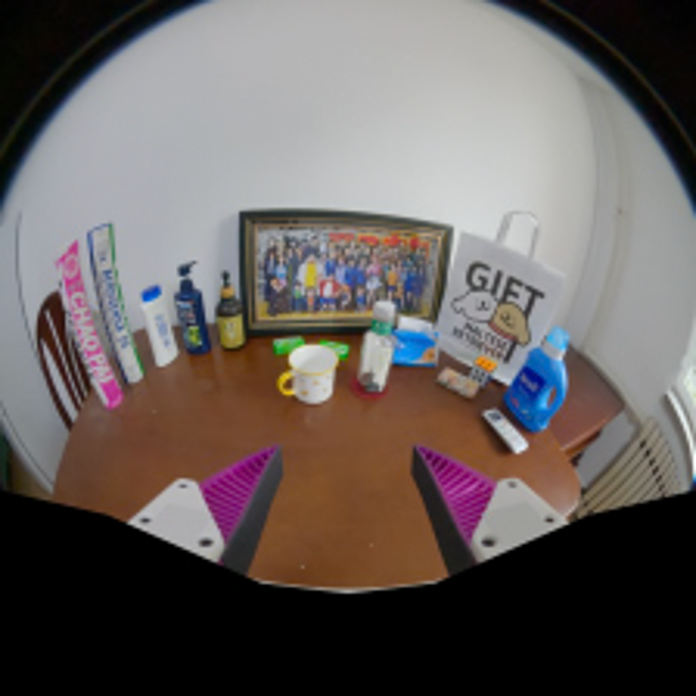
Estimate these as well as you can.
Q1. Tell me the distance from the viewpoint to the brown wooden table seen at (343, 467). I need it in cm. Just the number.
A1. 43.1

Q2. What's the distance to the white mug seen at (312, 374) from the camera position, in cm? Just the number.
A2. 49.5

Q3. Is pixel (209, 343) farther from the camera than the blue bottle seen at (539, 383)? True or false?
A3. True.

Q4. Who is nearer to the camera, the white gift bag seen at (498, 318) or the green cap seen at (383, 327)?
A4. green cap

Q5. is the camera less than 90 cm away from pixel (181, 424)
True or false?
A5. True.

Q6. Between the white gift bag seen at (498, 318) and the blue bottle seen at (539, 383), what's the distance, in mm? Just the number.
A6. 203

